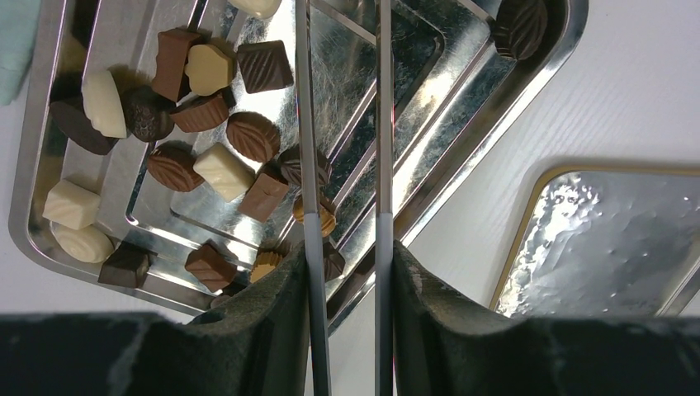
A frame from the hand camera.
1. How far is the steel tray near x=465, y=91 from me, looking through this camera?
224 mm.
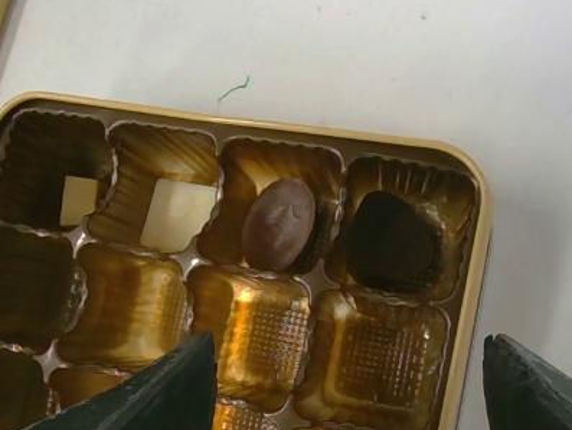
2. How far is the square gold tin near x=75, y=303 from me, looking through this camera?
219 mm.
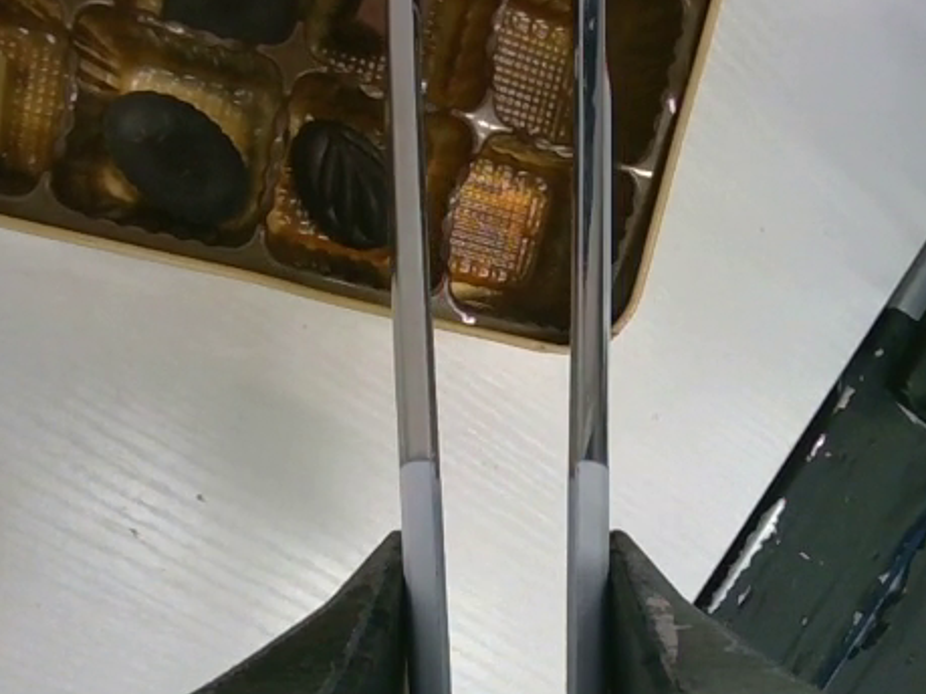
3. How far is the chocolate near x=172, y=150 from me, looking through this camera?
187 mm.
